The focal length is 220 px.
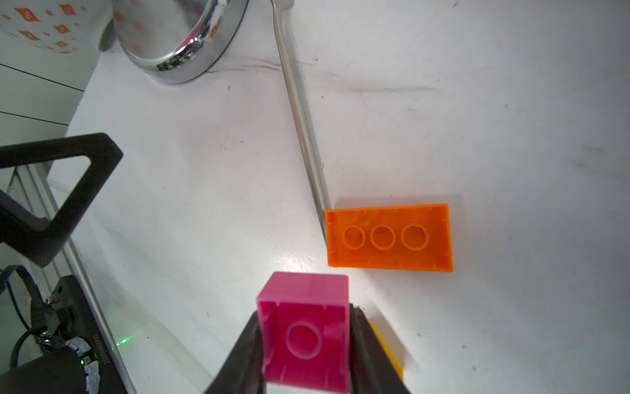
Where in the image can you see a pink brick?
(305,334)

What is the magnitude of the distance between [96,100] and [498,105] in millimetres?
374

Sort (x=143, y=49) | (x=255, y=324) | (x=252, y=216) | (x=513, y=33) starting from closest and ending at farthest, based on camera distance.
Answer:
1. (x=255, y=324)
2. (x=513, y=33)
3. (x=252, y=216)
4. (x=143, y=49)

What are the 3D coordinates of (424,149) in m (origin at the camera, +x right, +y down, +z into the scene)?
(0.067, -0.025, 0.126)

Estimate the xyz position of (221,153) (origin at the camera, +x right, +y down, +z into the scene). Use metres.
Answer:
(-0.070, -0.033, 0.183)

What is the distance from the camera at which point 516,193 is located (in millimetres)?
110

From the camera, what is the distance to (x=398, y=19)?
0.13 meters

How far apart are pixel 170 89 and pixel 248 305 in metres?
0.20

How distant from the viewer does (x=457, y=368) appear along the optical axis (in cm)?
11.9

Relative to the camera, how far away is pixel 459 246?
119mm

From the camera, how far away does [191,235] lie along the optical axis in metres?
0.19

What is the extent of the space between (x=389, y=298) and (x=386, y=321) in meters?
0.01

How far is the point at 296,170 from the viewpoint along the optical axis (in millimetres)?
156

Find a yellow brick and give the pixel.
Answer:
(385, 347)

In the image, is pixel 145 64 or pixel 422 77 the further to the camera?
pixel 145 64

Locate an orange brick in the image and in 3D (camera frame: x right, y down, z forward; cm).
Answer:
[388, 237], at (4.5, 2.0, 12.1)

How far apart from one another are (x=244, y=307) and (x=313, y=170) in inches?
4.40

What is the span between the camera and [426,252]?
0.11 m

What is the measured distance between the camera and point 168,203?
206 mm

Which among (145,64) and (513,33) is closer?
(513,33)

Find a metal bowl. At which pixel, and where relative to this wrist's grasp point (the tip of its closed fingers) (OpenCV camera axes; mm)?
(183,45), offset (-97, -163, 79)
